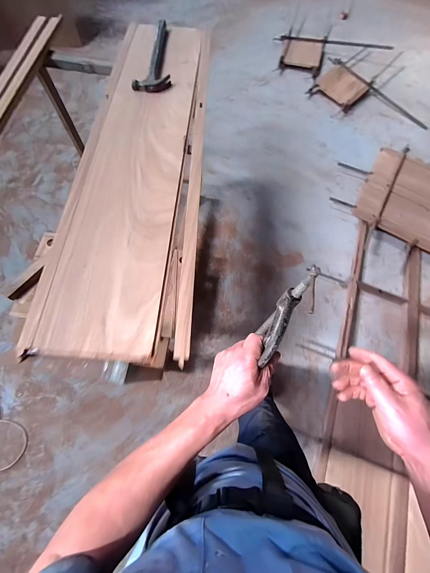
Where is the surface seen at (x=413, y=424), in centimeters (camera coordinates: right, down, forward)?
(22.6, 15.7, 28.0)

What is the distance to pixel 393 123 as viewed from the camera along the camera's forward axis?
6.373ft

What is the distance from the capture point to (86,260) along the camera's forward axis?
643mm

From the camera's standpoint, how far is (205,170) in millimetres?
1668

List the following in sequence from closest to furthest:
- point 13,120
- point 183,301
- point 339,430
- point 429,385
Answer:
point 183,301
point 339,430
point 429,385
point 13,120

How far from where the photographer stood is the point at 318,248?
153.2 cm

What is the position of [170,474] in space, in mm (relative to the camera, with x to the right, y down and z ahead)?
(-53, 224, 293)

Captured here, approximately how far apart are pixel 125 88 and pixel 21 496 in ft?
5.422

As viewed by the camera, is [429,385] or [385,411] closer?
[385,411]

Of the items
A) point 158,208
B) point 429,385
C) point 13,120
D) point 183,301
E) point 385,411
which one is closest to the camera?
point 385,411

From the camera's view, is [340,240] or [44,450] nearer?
[44,450]

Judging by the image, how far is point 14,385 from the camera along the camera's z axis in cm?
119.5

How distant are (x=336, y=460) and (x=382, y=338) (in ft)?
2.190

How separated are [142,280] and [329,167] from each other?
1709mm

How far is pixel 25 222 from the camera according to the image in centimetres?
154.8

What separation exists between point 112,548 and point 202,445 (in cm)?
12.8

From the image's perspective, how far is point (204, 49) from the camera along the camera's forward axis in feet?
3.166

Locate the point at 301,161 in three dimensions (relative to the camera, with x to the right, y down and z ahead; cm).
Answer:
(62.4, -91.0, 178.5)

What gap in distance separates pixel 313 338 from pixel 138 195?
112.1 cm

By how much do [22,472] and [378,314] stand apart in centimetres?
188.7

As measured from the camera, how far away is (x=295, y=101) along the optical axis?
6.333ft

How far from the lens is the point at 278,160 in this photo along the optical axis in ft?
5.862

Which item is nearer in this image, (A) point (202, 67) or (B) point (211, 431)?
(B) point (211, 431)
